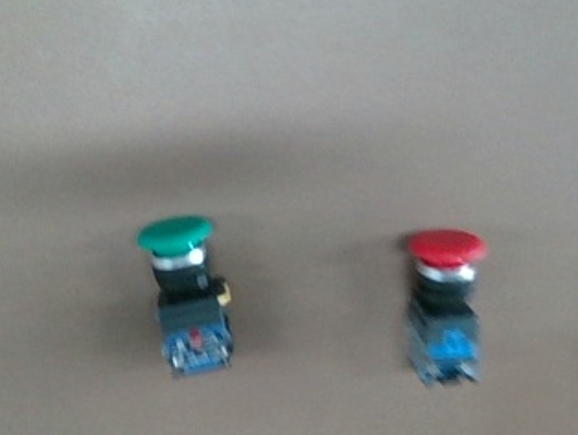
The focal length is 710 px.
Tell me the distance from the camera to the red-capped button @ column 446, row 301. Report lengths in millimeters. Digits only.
377
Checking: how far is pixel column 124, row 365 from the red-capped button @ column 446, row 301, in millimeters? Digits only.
181
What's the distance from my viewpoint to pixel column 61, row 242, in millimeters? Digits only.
377
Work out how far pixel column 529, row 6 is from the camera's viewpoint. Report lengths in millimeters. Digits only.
379
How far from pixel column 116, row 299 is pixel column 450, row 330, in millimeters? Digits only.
180
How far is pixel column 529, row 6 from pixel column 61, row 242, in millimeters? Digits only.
275
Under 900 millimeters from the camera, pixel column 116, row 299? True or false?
true
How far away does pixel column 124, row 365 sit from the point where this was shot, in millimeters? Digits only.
395
